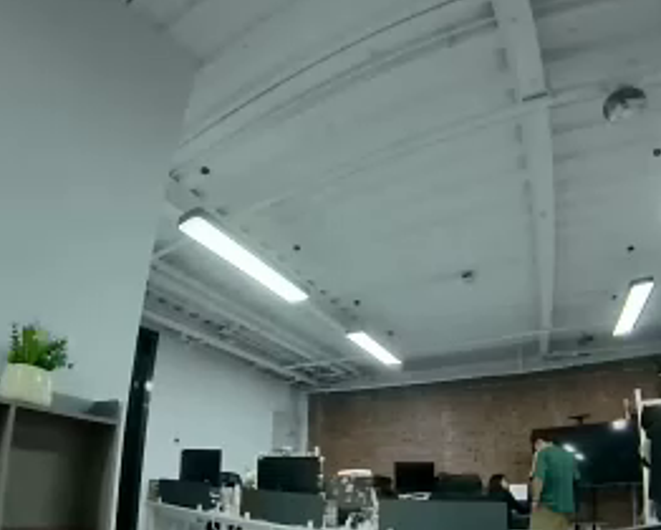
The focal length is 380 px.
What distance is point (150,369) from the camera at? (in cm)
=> About 371.7 cm.
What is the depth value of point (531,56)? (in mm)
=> About 1514 mm.
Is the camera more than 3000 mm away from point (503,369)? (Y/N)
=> Y.
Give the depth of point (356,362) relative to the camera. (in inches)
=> About 206.3 in.
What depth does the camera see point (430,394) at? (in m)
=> About 5.129 m.
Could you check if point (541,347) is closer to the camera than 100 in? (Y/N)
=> N.
